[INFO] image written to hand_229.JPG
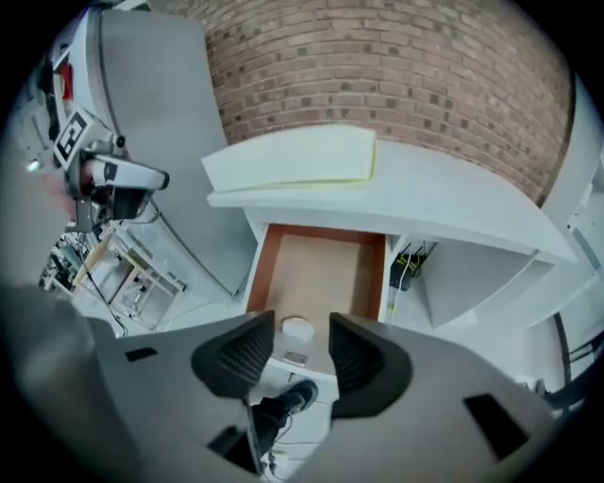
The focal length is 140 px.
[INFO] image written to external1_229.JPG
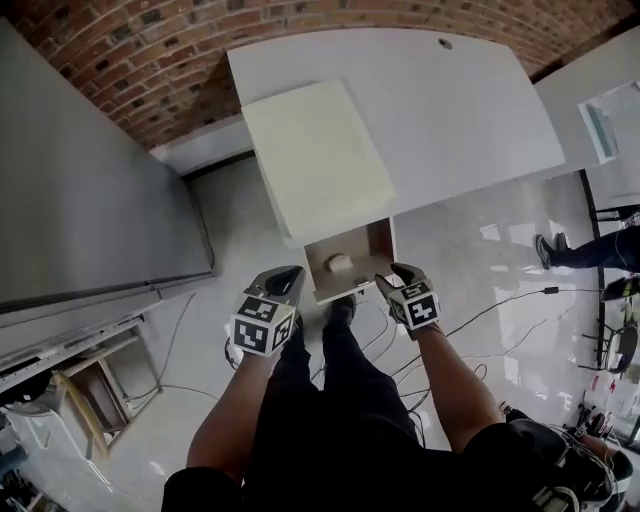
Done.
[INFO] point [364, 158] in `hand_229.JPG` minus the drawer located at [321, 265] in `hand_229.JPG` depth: -9.7 in
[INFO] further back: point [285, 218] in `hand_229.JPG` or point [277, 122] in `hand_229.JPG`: point [277, 122] in `hand_229.JPG`
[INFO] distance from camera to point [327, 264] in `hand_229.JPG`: 15.2 in
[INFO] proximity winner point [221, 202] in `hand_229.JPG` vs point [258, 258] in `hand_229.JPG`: point [221, 202] in `hand_229.JPG`
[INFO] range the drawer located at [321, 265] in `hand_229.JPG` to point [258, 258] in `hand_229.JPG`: 6.7 in
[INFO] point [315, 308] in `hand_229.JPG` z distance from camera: 14.0 in
